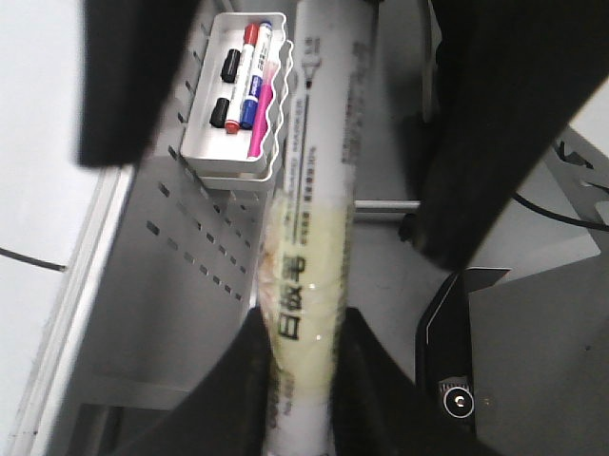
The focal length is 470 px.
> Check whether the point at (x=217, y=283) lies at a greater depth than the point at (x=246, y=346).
Yes
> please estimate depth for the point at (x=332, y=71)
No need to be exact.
The estimated depth of the point at (x=332, y=71) from the camera is 0.09 metres.
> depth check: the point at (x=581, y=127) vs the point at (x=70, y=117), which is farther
Comparing how far the point at (x=581, y=127) and the point at (x=70, y=117) are from the camera, the farther is the point at (x=581, y=127).
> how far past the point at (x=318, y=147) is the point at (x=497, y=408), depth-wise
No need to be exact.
In this image, the point at (x=497, y=408) is behind the point at (x=318, y=147) by roughly 0.65 metres.
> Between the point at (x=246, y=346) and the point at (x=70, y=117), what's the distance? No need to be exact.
The point at (x=246, y=346) and the point at (x=70, y=117) sit about 0.25 metres from each other.
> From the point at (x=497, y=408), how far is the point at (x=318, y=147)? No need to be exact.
The direct distance between the point at (x=497, y=408) and the point at (x=318, y=147) works out to 0.79 metres.
